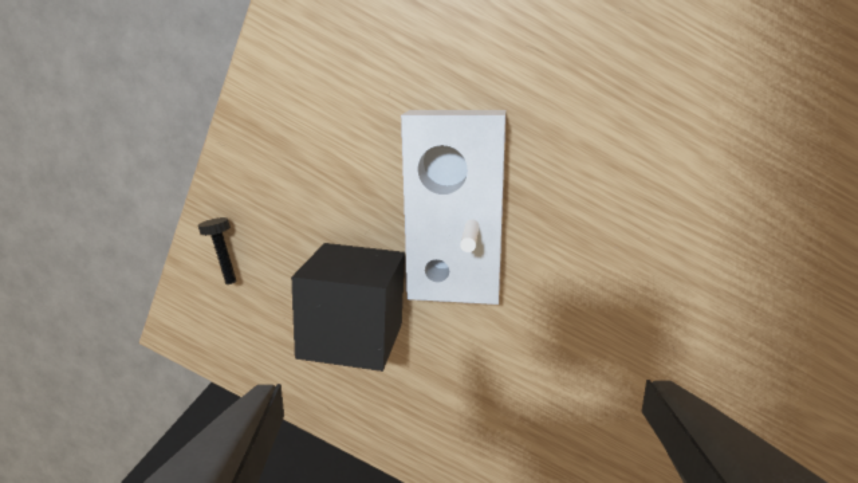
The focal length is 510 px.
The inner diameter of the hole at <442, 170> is 2.8 centimetres.
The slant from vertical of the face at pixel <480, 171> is 90 deg.
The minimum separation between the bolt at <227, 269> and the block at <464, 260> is 12.1 centimetres.
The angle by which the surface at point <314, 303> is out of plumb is 90 deg.
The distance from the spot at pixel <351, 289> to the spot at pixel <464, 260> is 6.8 centimetres.
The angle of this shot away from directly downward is 22 deg.
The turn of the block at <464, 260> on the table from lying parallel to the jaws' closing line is 89 deg.
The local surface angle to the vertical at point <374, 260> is 0 deg.
